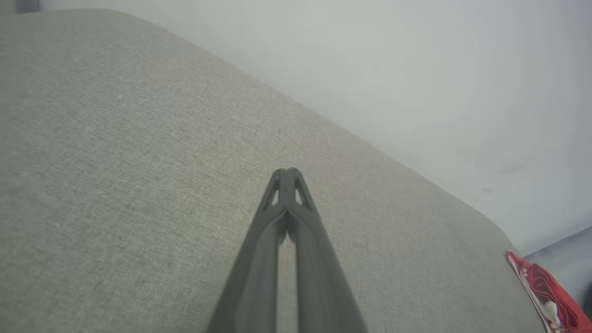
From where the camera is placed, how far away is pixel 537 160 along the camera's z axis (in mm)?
678

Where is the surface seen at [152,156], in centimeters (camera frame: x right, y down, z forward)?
(-13.0, -0.2, 20.1)

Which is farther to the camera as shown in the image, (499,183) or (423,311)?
(499,183)

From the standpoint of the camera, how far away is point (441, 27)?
512 mm

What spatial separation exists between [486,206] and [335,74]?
29.53 inches

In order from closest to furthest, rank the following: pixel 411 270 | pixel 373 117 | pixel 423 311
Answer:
pixel 423 311, pixel 411 270, pixel 373 117

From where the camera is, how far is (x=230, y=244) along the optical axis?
0.609 feet

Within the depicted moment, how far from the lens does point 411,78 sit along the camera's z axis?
0.584m

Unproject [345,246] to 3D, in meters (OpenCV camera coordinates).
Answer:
(0.053, 0.095, 0.243)

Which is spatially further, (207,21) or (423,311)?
(207,21)

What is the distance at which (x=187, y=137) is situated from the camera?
0.771 ft

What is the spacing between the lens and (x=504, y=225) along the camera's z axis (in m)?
0.853

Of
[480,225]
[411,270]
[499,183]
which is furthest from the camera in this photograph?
[499,183]

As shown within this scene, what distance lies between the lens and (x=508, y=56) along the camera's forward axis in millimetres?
529

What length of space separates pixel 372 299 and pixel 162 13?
0.733 meters

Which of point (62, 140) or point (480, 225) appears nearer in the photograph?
point (62, 140)

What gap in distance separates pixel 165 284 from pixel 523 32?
2.654ft

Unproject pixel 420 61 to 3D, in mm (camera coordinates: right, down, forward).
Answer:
(311, -246, 558)

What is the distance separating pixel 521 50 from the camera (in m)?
0.518

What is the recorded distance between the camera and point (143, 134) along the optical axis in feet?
0.695

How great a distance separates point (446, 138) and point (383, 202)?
0.479m

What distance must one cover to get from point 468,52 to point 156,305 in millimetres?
737

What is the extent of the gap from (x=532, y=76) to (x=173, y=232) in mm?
838
